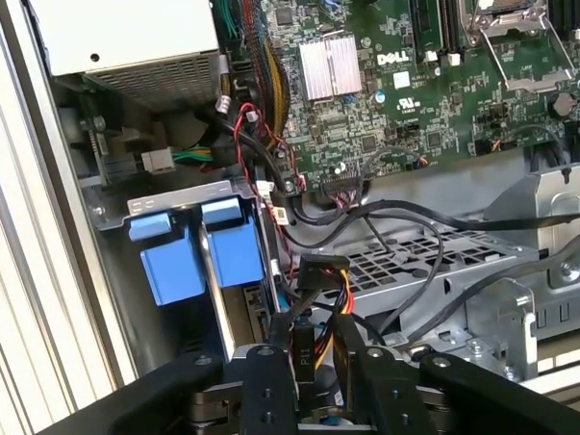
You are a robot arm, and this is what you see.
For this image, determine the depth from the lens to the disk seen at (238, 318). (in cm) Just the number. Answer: 18.1
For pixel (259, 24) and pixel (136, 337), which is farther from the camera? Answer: pixel (259, 24)
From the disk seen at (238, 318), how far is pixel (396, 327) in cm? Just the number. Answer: 12.4
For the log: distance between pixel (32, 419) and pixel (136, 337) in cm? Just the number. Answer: 24.4
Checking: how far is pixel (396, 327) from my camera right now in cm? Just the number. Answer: 25.5
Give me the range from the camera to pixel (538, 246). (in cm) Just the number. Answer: 26.6
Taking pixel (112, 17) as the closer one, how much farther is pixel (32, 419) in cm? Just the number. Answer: 19.1
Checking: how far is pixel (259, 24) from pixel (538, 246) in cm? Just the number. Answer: 23.8
